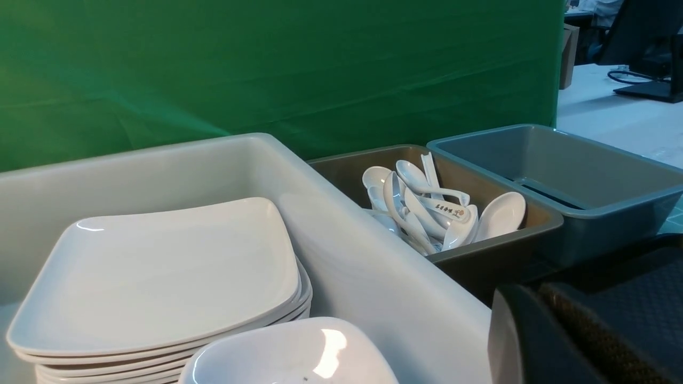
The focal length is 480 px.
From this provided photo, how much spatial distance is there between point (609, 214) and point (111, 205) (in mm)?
559

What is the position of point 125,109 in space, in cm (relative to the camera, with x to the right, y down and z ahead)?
(-25.7, -10.5, 57.0)

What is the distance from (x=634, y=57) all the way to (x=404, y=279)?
1.402 m

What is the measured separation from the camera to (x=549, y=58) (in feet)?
2.692

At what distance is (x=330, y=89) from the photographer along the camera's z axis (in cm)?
67.5

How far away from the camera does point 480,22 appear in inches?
29.00

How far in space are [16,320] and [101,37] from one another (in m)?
0.313

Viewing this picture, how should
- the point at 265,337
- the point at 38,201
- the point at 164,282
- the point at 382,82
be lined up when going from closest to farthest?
1. the point at 265,337
2. the point at 164,282
3. the point at 38,201
4. the point at 382,82

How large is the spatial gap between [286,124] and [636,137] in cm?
80.3

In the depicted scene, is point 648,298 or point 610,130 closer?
point 648,298

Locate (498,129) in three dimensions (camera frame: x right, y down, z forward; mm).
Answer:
(262, -116, 814)

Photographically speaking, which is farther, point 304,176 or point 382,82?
point 382,82

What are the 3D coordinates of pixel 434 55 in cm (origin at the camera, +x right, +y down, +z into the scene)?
(13.6, -21.4, 72.4)

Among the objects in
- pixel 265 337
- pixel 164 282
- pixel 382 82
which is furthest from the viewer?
pixel 382 82

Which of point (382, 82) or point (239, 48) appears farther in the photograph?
point (382, 82)

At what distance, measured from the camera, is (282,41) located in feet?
2.036

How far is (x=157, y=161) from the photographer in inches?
22.56

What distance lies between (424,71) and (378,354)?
0.522 metres

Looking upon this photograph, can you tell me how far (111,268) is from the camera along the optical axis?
0.478 m

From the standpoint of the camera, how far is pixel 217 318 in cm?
40.0

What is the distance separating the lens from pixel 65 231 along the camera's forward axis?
52.3 centimetres

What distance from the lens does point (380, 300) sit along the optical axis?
364 mm

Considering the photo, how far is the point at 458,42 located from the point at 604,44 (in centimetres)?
85.9
